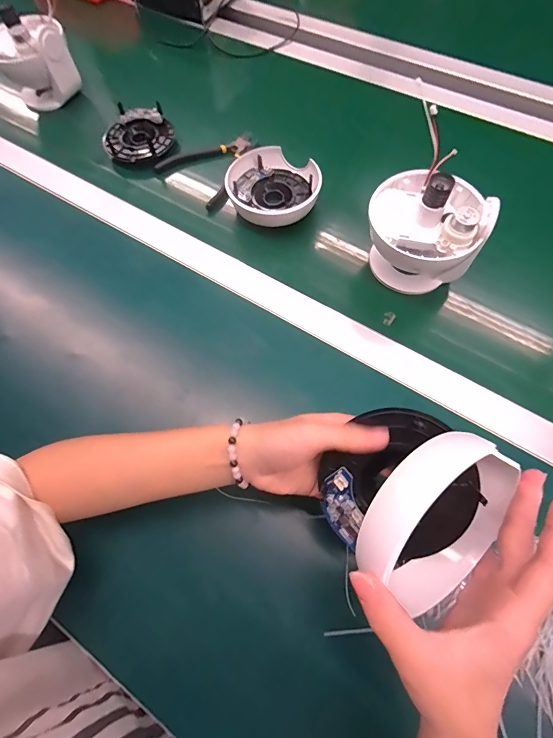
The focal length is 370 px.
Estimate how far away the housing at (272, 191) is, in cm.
47.3
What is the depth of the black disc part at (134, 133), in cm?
53.3
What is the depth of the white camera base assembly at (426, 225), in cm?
39.9
